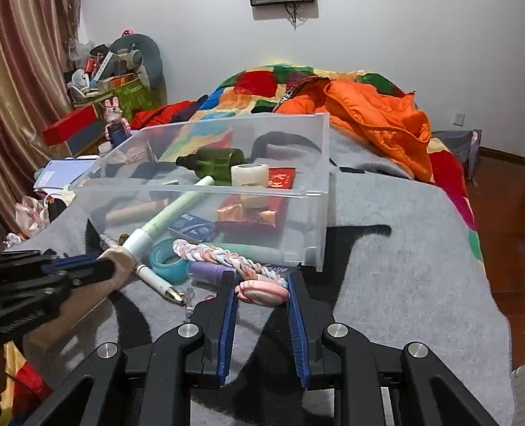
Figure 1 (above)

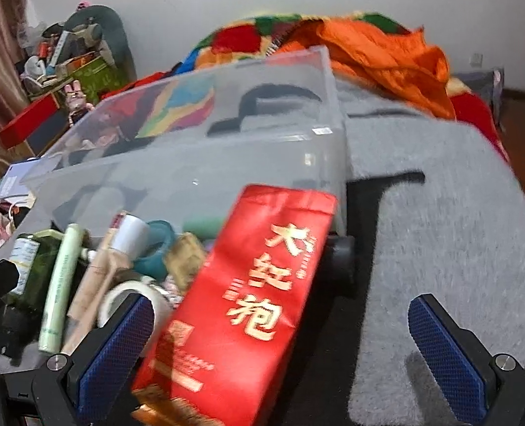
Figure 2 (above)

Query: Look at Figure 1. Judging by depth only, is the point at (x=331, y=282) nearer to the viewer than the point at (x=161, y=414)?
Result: No.
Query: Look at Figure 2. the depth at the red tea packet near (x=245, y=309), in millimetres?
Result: 127
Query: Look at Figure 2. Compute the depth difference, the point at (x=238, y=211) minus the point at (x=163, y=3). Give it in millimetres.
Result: -1285
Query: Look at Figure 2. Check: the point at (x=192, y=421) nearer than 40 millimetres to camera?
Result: No.
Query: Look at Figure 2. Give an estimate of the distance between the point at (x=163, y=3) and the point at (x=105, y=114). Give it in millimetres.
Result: 1675
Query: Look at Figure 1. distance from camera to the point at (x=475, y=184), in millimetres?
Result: 1303
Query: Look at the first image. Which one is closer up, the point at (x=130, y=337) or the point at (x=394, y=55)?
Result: point at (x=130, y=337)
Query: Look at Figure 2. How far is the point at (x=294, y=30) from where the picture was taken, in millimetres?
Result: 544
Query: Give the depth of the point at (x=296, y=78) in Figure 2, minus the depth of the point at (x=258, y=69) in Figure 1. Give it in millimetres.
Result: -641
